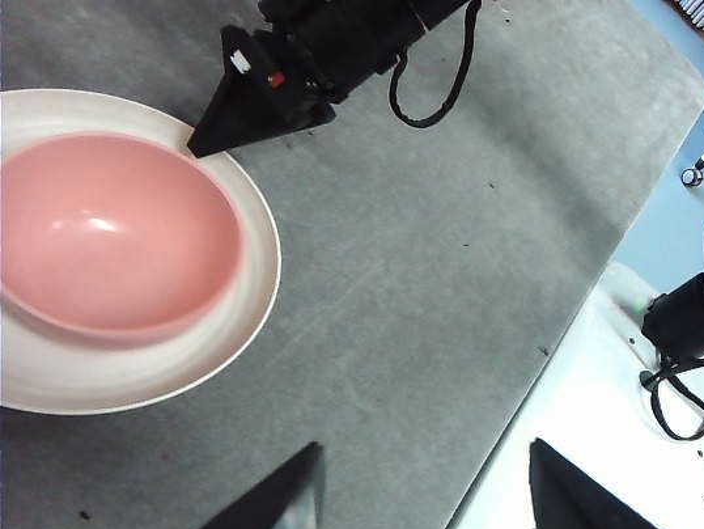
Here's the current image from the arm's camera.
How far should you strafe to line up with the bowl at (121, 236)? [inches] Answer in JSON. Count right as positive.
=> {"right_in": -6.9}
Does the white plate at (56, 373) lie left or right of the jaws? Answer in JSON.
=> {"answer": "left"}
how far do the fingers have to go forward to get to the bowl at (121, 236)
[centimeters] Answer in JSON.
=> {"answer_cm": 22.9}
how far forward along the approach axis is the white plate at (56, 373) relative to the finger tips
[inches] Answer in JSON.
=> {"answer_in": 6.1}
